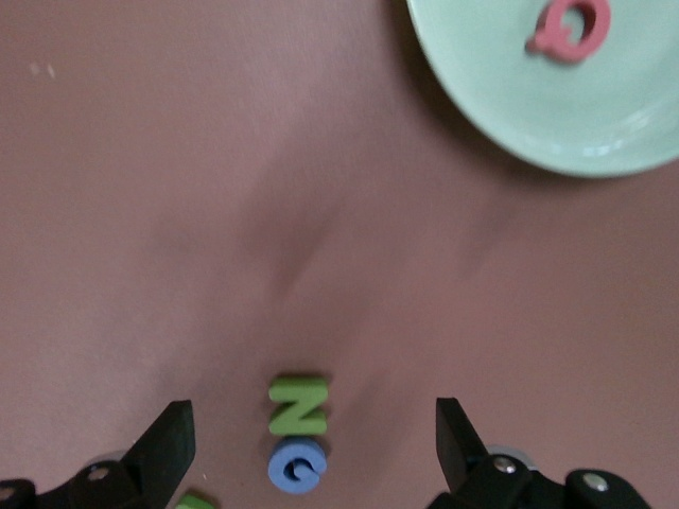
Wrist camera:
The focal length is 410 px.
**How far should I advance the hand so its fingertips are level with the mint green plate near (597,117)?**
57 mm.

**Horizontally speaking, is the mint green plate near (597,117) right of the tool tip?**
Yes.

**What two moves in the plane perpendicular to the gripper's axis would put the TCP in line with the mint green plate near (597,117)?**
142 mm right, 125 mm up.

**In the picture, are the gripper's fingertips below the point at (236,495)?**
No.

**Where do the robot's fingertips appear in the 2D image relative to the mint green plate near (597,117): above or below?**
Below.

